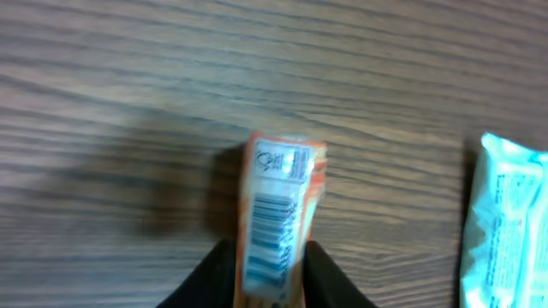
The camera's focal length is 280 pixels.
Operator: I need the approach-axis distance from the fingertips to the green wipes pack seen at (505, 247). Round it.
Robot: 0.05 meters forward.
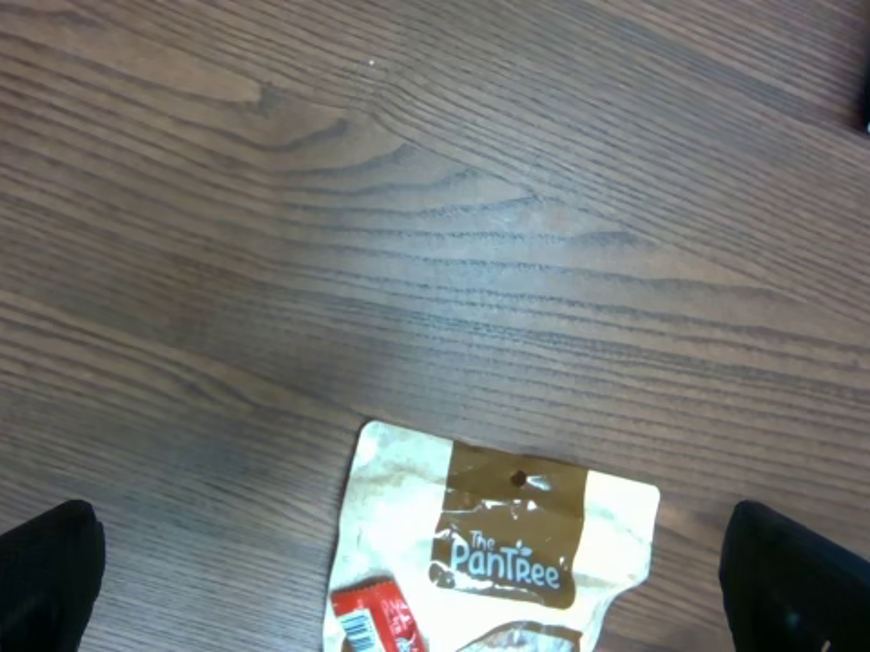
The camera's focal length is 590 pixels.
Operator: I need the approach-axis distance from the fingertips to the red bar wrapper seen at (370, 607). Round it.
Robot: 0.12 meters forward.
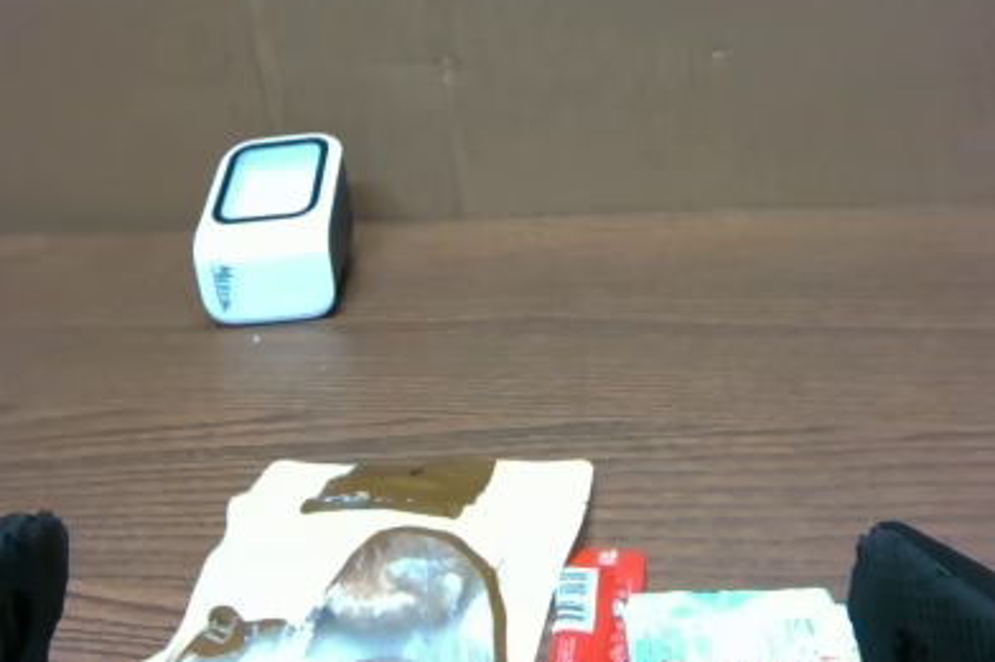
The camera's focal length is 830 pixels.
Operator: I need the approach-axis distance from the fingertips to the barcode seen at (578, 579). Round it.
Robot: 0.16 meters forward.
